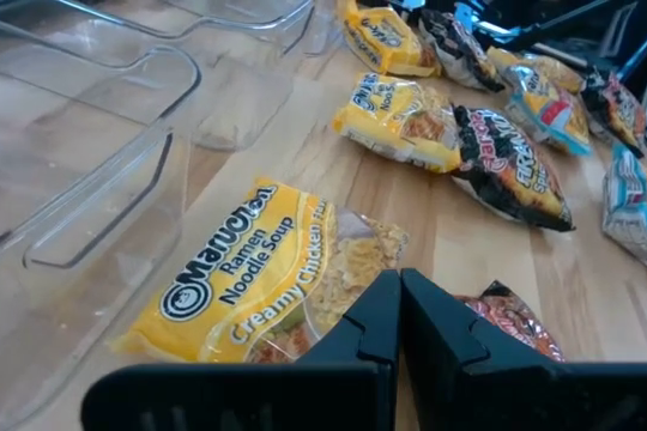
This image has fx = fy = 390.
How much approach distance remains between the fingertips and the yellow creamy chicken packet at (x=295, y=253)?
about 10.3 centimetres

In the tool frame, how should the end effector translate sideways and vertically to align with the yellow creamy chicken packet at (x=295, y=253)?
left: 4.8 centimetres; down: 3.7 centimetres

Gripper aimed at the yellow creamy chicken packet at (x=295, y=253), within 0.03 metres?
no

